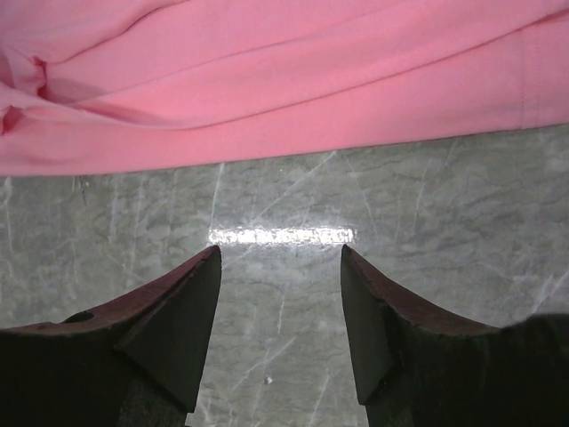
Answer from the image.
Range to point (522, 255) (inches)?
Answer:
~8.1 in
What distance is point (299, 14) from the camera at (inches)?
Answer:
~8.7 in
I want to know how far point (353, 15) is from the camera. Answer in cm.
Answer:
~21.0 cm
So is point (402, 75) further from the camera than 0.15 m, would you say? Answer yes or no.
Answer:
yes
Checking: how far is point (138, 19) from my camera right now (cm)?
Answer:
~26.5 cm
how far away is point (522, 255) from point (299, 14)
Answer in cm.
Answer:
~20.2 cm
